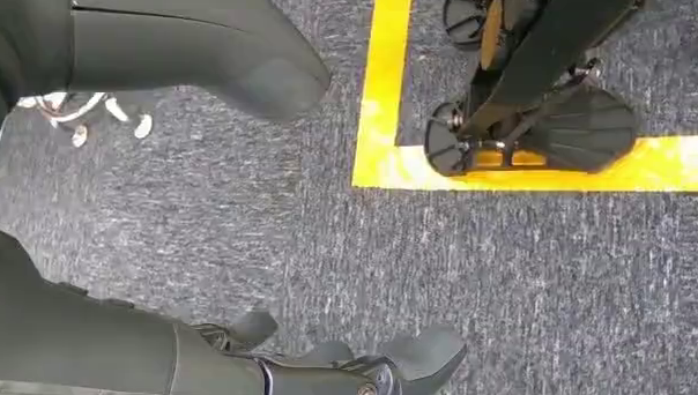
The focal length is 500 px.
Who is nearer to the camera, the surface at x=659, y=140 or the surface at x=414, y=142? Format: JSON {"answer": "surface at x=659, y=140"}
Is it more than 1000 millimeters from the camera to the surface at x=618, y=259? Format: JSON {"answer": false}
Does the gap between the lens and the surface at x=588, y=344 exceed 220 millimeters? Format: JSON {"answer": true}
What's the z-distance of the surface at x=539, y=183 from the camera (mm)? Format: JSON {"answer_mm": 583}
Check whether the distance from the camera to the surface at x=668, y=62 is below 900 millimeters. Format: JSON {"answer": true}
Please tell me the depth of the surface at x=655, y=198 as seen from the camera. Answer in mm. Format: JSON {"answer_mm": 529}
